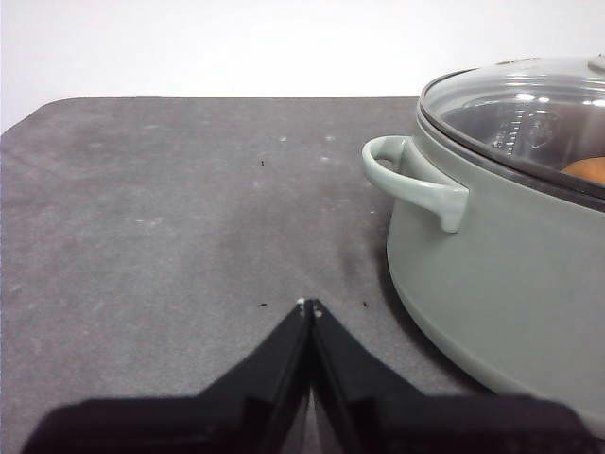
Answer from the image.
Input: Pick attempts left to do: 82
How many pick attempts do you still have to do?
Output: 82 pick attempts
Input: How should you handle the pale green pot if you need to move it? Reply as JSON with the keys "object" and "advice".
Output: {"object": "pale green pot", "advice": "Keep it level and move it slowly so the cover does not slide off and the contents do not spill."}
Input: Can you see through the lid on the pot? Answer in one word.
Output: Yes
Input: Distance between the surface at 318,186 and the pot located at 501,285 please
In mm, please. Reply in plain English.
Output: Straight-line distance, the surface at 318,186 to the pot located at 501,285: 283 mm.
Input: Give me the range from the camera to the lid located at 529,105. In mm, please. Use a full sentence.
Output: The camera depth at the lid located at 529,105 is 319 mm.
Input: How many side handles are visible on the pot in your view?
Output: There is one side handle visible on the pot.
